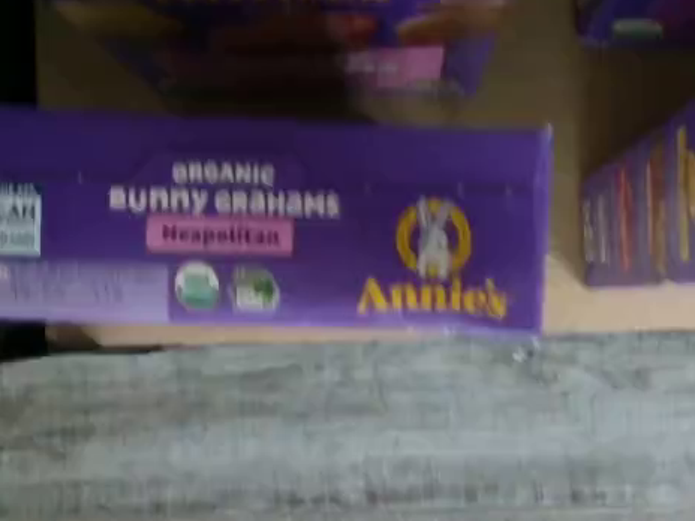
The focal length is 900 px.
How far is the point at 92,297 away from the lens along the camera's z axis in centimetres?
19.3

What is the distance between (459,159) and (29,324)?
262mm

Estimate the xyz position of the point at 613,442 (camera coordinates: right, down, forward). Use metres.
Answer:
(0.131, 0.090, 0.447)

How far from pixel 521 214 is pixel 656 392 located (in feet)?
0.962

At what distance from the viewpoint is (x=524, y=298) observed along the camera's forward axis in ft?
0.615

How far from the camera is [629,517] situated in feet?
1.456

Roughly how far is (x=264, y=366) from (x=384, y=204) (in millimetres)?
288

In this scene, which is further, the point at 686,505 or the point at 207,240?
the point at 686,505

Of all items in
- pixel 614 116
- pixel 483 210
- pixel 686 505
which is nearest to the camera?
pixel 483 210

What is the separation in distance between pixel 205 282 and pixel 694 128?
12.7 cm

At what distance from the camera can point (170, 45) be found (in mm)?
310

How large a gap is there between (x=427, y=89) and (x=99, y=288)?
0.705 ft

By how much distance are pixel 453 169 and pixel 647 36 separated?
0.737 feet

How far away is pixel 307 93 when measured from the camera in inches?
15.08

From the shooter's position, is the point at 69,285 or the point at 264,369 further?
the point at 264,369

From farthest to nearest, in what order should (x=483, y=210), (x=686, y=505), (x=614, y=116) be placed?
(x=686, y=505) → (x=614, y=116) → (x=483, y=210)

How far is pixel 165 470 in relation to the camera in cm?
46.6

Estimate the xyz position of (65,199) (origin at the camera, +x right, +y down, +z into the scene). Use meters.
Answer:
(-0.061, -0.013, 0.194)

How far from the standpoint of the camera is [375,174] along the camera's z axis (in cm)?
19.1

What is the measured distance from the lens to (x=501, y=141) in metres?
0.190

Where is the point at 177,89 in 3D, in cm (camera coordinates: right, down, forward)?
(-7.0, -7.1, 37.2)

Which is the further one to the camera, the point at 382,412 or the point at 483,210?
the point at 382,412

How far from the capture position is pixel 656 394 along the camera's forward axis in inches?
17.62
